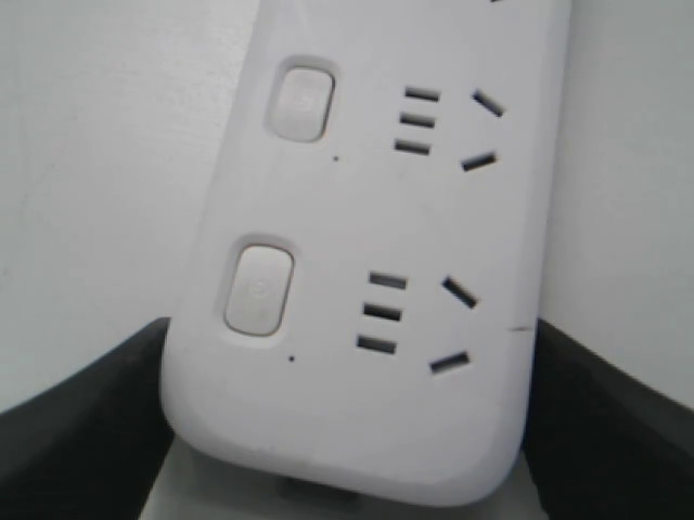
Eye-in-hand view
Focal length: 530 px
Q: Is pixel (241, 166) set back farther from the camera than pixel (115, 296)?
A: No
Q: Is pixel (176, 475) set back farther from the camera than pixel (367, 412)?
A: Yes
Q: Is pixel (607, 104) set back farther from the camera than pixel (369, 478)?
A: Yes
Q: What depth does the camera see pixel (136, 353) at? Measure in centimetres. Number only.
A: 10
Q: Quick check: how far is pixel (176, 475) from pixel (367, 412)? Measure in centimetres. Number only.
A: 6
